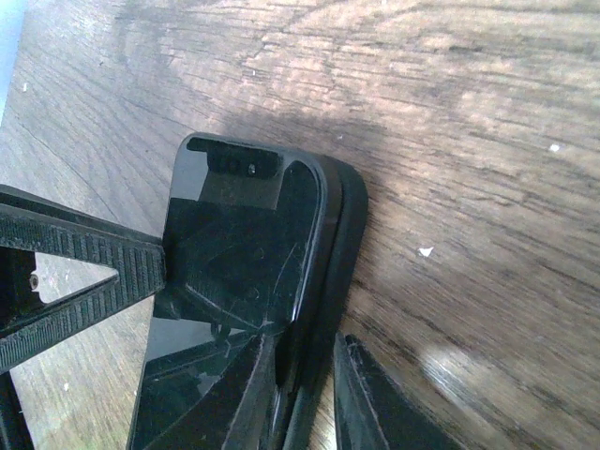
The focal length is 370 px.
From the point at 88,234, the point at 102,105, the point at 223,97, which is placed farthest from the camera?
the point at 102,105

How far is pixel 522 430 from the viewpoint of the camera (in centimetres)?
7.7

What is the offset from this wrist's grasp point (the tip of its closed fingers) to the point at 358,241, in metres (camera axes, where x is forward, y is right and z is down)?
(0.002, 0.014, -0.030)

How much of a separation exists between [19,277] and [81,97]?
0.153m

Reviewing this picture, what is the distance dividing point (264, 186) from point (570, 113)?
2.89 inches

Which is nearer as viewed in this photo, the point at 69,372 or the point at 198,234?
the point at 198,234

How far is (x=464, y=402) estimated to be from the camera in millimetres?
84

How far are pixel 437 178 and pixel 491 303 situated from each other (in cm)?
3.2

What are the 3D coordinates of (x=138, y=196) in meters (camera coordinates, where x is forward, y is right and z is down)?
(0.184, -0.081, -0.014)

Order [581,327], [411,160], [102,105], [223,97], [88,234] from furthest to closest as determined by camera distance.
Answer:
1. [102,105]
2. [223,97]
3. [88,234]
4. [411,160]
5. [581,327]

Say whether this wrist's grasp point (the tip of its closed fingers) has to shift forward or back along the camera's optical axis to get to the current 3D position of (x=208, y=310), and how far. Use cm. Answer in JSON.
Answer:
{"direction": "forward", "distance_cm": 2.3}

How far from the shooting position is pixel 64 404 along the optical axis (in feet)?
0.734

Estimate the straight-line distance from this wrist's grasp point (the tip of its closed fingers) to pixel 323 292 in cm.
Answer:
1.7

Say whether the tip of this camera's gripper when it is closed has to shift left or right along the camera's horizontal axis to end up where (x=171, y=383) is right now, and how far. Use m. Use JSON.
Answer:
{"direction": "left", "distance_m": 0.047}

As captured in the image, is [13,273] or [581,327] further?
[13,273]

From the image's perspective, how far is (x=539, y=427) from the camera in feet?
0.246

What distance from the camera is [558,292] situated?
0.075 m

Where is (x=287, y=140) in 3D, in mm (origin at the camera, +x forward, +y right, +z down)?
(124, -4, -29)

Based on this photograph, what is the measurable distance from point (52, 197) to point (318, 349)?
247 mm

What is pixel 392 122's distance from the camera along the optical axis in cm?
10.0

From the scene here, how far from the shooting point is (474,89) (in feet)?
0.287

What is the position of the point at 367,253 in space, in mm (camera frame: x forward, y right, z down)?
(102, 20, 8)

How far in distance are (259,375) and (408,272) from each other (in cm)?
4.6

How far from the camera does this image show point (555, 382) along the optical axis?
0.074 meters

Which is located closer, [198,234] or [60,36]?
[198,234]

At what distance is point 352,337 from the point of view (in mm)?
89

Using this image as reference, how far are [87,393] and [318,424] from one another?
162 mm
